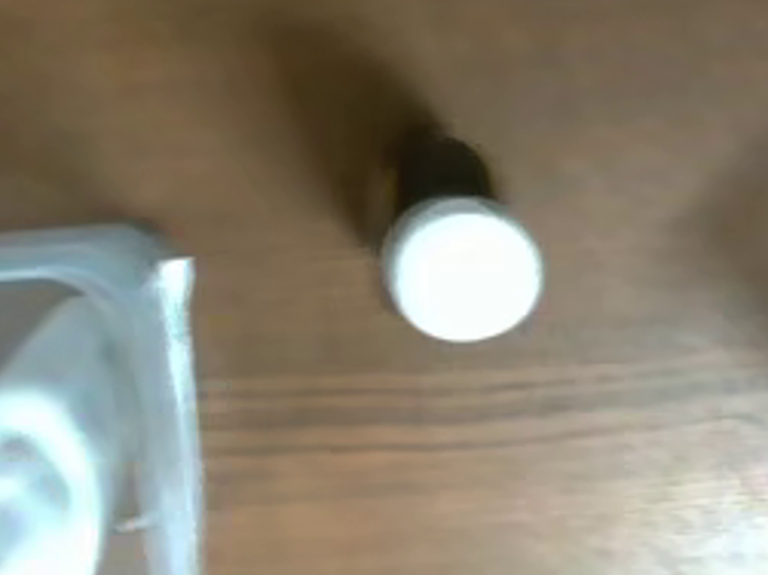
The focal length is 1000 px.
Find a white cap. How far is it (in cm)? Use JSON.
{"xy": [463, 255], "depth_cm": 21.9}
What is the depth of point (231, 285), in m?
0.33
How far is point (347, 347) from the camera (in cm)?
33.6
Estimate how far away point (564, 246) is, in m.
0.33
